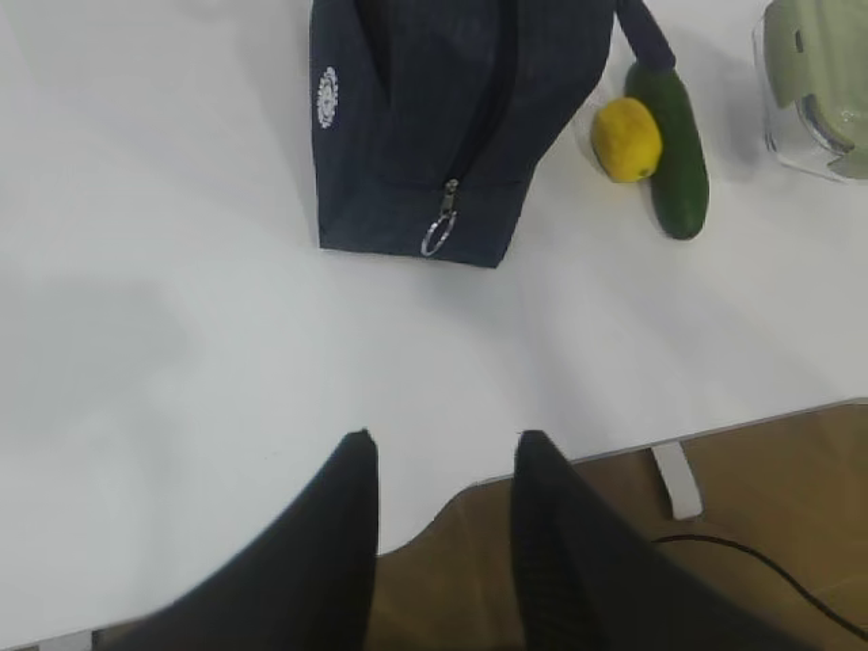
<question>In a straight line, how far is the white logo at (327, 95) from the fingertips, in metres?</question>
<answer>0.362</answer>
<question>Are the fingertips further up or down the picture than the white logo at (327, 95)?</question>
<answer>down</answer>
